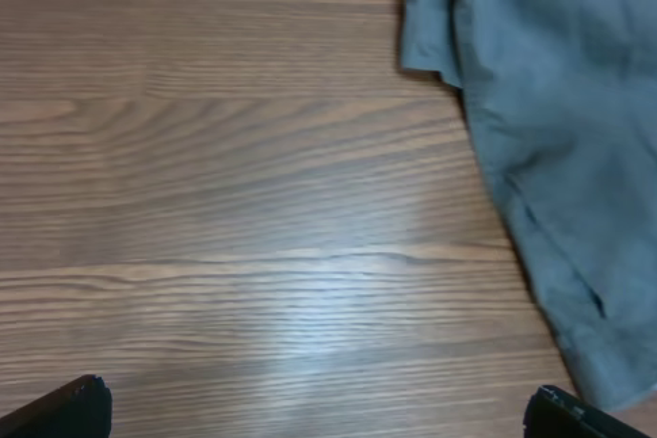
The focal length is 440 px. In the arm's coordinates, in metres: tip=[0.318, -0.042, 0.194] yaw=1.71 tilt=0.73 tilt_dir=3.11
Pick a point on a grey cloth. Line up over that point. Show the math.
Grey cloth: at (607, 82)
Spot straight below the gripper: (272, 374)
Error right in the image ~ 0.284 m
Error up in the image ~ 0.250 m
Image right, in the arm's axes = (cos(yaw), sin(yaw)) = (cos(1.71), sin(1.71)) = (-0.139, 0.990)
Image up, in the arm's axes = (-sin(yaw), cos(yaw)) = (-0.990, -0.139)
Move = error right * image right + error up * image up = 0.284 * (-0.139, 0.990) + 0.250 * (-0.990, -0.139) = (-0.287, 0.246) m
Target = tip + move = (0.318, -0.042) + (-0.287, 0.246) = (0.031, 0.204) m
Distance to move = sqrt((-0.287)**2 + 0.246**2) = 0.378 m
Lined up before the move (within 0.02 m)? 0.378 >= 0.02, so no
